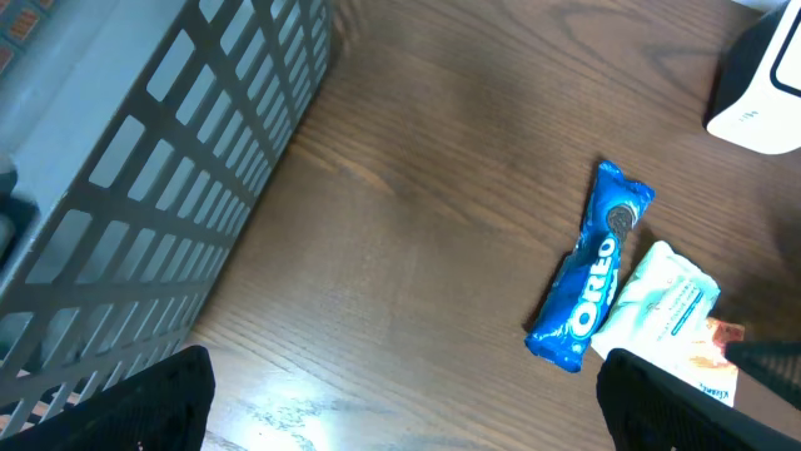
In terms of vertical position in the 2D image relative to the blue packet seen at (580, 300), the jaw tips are further down.
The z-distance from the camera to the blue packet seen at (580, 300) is 342 mm.
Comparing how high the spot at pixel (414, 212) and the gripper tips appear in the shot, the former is higher.
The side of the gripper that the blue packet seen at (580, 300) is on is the right.
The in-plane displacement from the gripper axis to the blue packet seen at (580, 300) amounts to 150 mm to the right and 134 mm down.
